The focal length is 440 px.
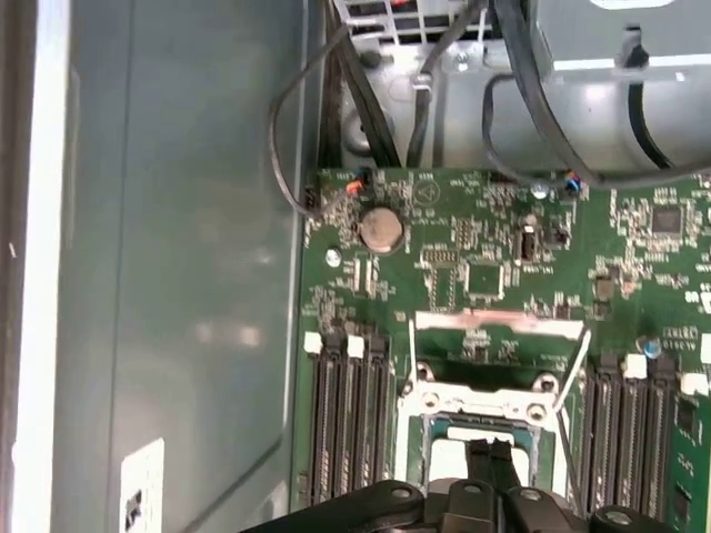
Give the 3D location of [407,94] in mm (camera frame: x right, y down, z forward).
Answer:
(27, -91, 222)

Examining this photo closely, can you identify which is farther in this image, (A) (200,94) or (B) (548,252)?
(B) (548,252)

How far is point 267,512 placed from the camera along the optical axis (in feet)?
0.650

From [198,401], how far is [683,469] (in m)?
0.183

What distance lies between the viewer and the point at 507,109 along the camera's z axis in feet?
0.688

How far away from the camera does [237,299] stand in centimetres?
16.3

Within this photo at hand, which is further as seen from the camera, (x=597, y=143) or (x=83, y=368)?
(x=597, y=143)

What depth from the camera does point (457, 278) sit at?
20.2cm

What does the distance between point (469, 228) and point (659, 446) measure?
121 millimetres

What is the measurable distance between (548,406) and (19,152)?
197mm

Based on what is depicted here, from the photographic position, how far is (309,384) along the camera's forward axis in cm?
21.6

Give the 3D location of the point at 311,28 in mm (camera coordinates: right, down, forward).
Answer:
(-20, -118, 209)

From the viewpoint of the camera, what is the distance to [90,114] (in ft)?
0.300

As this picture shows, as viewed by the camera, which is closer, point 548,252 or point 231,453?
point 231,453

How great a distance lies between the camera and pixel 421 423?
0.205 m

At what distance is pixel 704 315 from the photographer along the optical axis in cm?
18.1

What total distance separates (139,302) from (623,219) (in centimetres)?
18.9

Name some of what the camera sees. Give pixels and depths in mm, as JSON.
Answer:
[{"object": "white printed label", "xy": [139, 489], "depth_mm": 113}]
